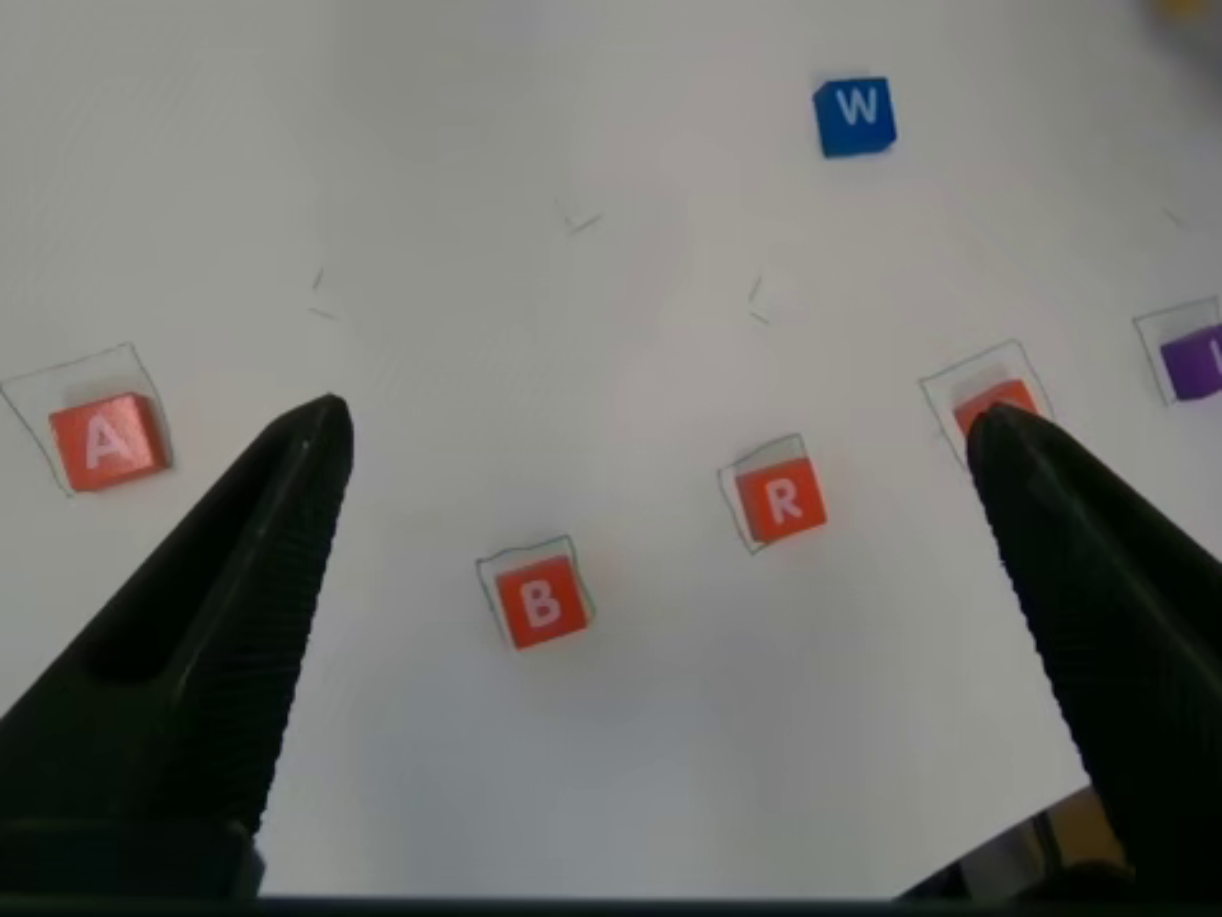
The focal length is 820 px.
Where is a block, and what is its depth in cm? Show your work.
Position in the image: (110, 444)
Endpoints: (97, 400), (121, 483)
Span in pixels = √((121 − 97)² + (483 − 400)²) = 86 px
Actual span ≈ 3.1 cm
Distance = focal length × actual span ÷ span in pixels = 820 × 3.1 ÷ 86 = 29.6 cm
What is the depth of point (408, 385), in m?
0.332
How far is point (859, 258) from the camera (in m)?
0.374
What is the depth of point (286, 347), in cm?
32.4
